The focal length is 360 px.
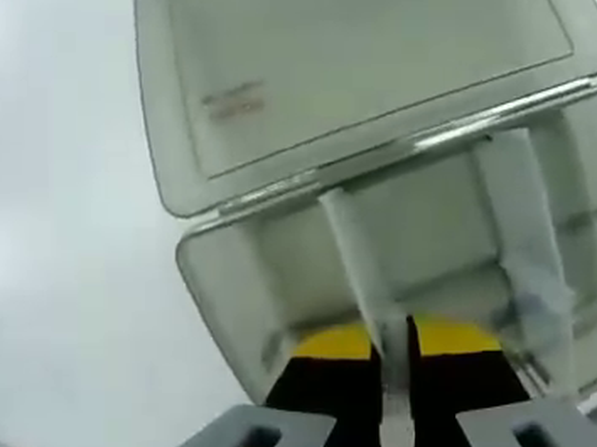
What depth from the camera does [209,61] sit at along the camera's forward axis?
0.384ft

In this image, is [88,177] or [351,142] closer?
[351,142]

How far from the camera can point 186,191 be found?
115mm

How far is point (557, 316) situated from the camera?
9.1 centimetres

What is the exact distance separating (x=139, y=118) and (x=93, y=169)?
0.130ft

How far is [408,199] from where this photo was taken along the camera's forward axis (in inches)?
5.39

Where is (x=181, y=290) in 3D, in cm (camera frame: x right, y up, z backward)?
(-5.8, -3.3, -16.5)

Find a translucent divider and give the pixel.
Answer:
(354, 252)

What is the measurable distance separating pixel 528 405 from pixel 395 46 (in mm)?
113

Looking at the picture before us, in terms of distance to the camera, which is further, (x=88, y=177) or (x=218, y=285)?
(x=88, y=177)

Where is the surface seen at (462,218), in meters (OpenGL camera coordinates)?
(0.066, 0.001, -0.135)

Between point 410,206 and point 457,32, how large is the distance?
7.0 centimetres

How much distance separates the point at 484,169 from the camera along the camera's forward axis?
12.9cm

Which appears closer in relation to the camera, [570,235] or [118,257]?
[570,235]

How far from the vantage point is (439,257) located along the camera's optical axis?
14.0 cm

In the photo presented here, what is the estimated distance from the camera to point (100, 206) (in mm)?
165

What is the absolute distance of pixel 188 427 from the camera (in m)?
0.190

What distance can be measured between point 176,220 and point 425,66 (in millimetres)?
122
